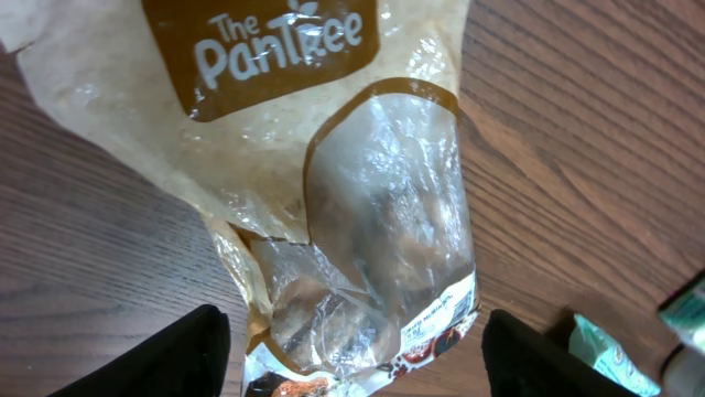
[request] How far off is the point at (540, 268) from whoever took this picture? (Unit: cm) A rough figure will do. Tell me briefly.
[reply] Looking through the camera, the point at (540, 268) is about 22 cm away.
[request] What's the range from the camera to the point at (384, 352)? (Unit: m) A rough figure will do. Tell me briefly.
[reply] Measured from the camera, the point at (384, 352) is 0.16 m away.
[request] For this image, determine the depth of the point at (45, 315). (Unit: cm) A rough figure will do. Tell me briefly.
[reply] The camera is separated from the point at (45, 315) by 16 cm.
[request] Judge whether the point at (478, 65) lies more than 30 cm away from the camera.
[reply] No
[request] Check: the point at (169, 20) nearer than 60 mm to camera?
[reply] No
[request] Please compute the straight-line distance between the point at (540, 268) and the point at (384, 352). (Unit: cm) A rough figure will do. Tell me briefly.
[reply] Straight-line distance, the point at (540, 268) to the point at (384, 352): 12 cm.
